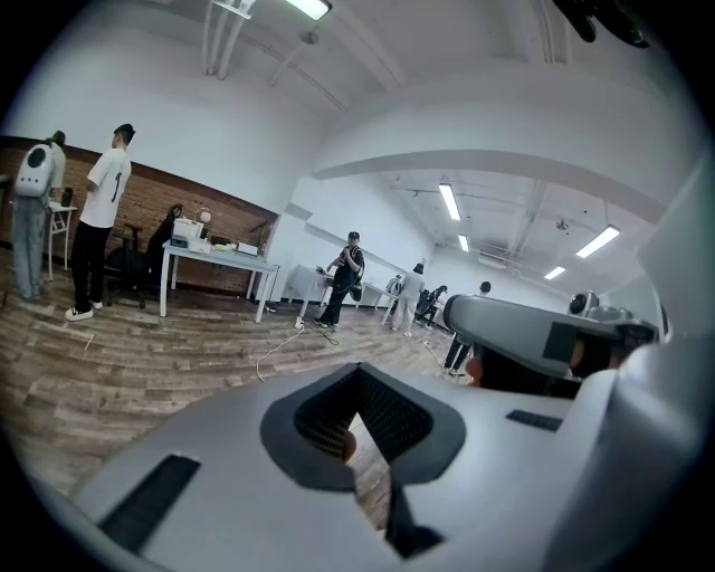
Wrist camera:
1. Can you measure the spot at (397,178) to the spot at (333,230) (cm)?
173
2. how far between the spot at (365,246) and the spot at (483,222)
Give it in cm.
303
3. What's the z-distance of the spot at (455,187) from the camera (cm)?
269
